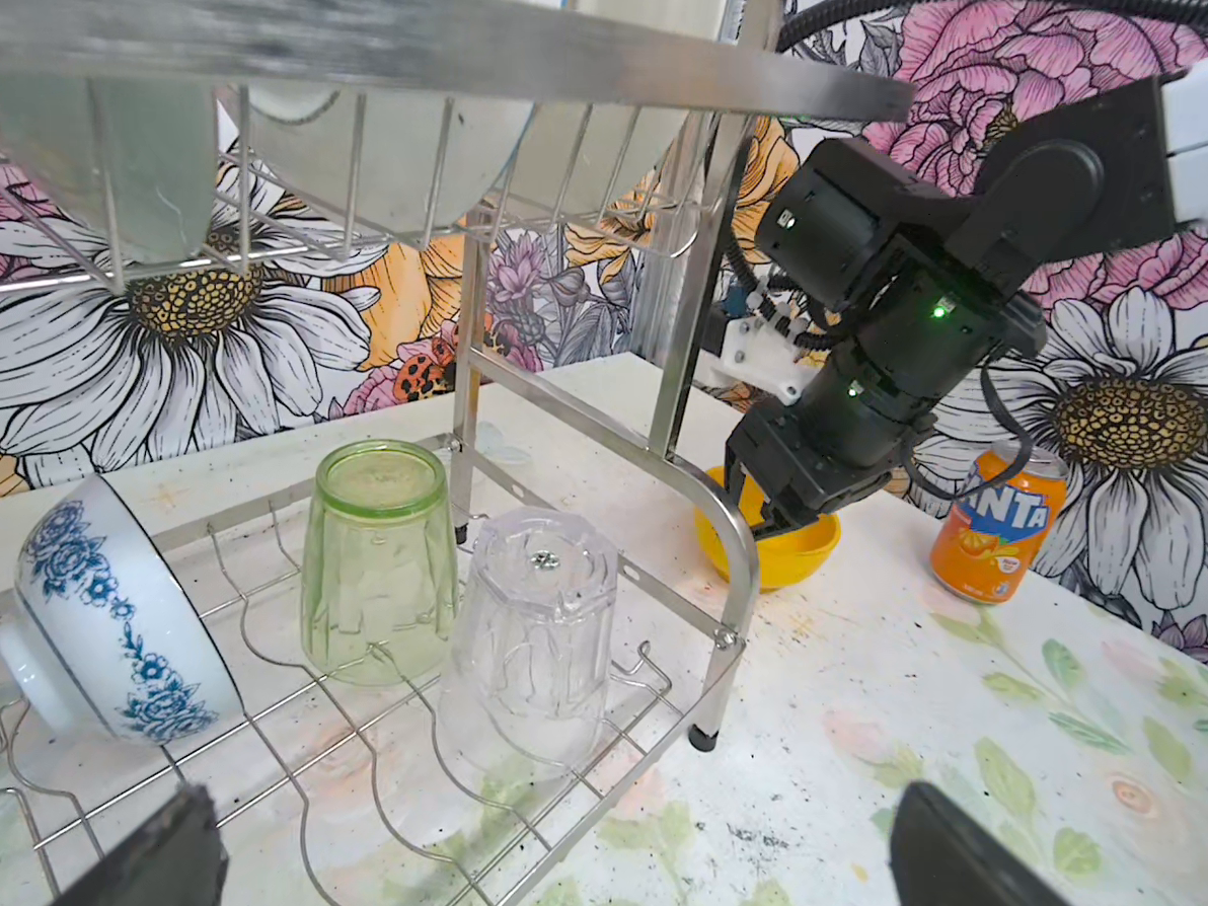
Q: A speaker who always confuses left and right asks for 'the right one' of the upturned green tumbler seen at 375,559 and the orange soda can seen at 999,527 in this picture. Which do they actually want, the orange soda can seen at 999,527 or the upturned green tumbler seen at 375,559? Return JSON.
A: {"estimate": "the upturned green tumbler"}
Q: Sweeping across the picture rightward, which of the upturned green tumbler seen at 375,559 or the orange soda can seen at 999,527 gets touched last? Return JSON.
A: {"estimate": "the orange soda can"}
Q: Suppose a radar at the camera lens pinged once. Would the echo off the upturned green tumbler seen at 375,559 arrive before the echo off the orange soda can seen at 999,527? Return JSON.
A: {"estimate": "yes"}
